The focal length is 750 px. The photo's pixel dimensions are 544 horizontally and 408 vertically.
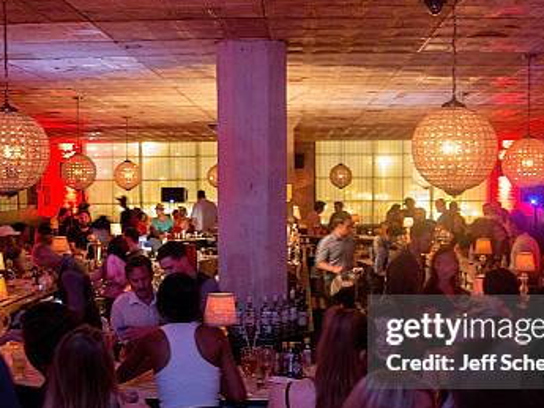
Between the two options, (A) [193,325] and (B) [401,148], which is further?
(B) [401,148]

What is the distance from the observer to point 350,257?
950cm

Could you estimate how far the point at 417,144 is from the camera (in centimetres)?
480

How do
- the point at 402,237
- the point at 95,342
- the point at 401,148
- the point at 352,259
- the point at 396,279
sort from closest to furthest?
the point at 95,342 → the point at 396,279 → the point at 352,259 → the point at 402,237 → the point at 401,148

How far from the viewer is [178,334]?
138 inches

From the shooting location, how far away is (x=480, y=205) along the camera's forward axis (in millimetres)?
21479

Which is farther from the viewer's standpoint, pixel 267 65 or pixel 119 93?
pixel 119 93

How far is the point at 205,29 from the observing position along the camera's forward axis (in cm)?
575

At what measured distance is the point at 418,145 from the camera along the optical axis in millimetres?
4786

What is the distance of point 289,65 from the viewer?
7594 mm

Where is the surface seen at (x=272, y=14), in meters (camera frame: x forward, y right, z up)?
(5.31, 0.00, 1.33)

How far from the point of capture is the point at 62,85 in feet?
29.8

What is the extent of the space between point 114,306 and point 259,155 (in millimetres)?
1733

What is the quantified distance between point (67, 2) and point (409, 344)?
121 inches

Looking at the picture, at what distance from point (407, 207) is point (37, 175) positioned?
41.2ft

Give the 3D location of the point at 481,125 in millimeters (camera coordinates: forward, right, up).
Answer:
(4658, 1303, 489)

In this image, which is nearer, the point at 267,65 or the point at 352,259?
the point at 267,65

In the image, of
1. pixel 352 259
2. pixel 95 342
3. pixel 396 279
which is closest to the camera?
pixel 95 342

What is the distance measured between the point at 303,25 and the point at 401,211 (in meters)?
8.41

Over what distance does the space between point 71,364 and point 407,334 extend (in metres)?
2.80

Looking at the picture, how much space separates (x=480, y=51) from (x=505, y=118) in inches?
309

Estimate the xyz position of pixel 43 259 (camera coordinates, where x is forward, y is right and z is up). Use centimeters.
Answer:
(701, -214, -52)

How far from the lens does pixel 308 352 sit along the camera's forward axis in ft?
15.3
